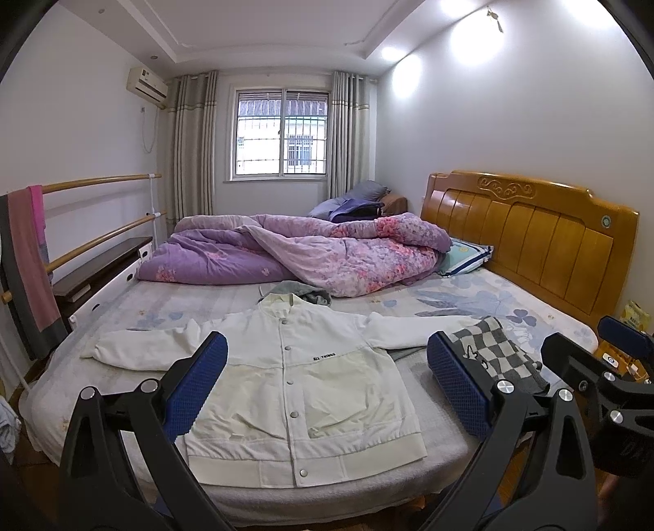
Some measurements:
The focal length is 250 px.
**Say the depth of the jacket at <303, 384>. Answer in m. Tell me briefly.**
Roughly 0.54m from the viewpoint.

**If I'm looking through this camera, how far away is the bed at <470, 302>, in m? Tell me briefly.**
Roughly 0.94m from the viewpoint.

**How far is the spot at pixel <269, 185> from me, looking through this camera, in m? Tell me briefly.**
Roughly 3.12m from the viewpoint.

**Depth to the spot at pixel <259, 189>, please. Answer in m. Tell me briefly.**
Depth: 3.10m.

